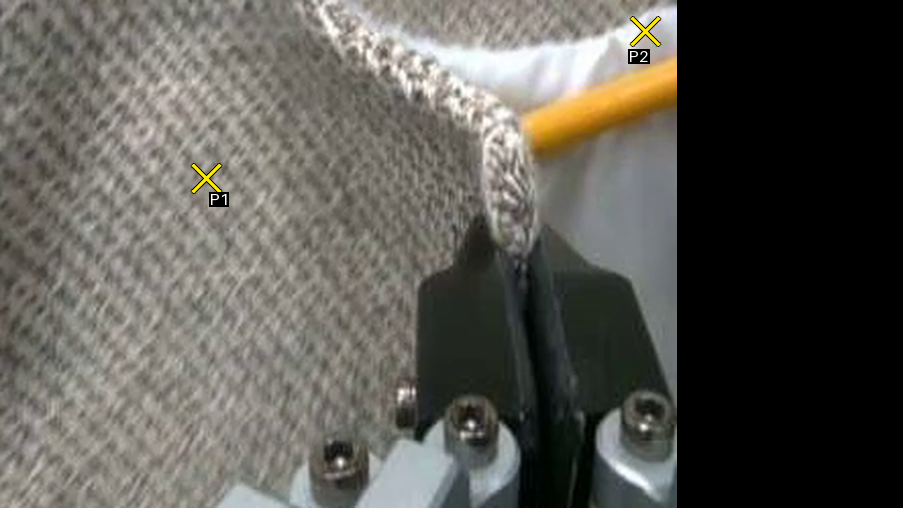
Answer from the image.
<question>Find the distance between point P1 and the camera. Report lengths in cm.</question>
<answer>17.0</answer>
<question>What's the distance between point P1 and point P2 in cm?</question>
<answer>11.4</answer>
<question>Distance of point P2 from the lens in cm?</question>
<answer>15.9</answer>
